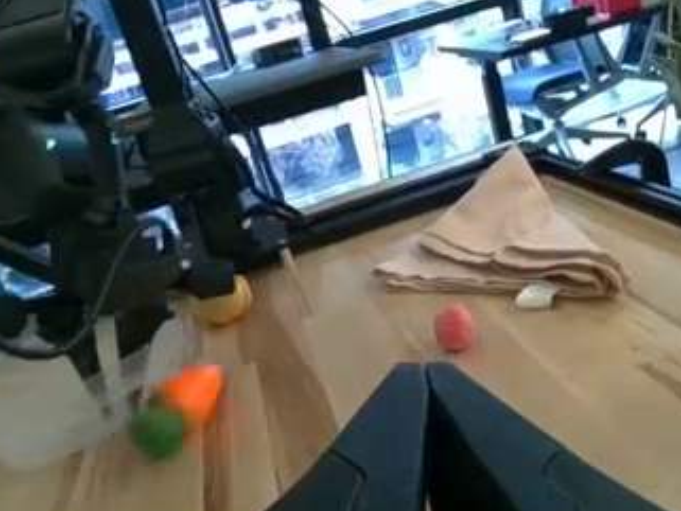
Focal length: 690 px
Prompt: What's the camera's distance to pixel (575, 68) in cm?
Response: 326.2

Prompt: depth from camera for pixel (645, 295)
[cm]
Response: 46.2

Prompt: Now find how far pixel (51, 223) is from pixel (338, 268). [cm]
Response: 30.3

Prompt: Of the two, pixel (338, 268) and pixel (446, 183), which one is farther back?
Response: pixel (446, 183)

Prompt: how far away is pixel (565, 274) from the camera in this shot
[cm]
Response: 49.6

Prompt: Checking: how far is pixel (614, 302) from my camera right now in cm?
Response: 46.5

Prompt: What distance separates pixel (51, 223) from the camera in cm?
Response: 43.4

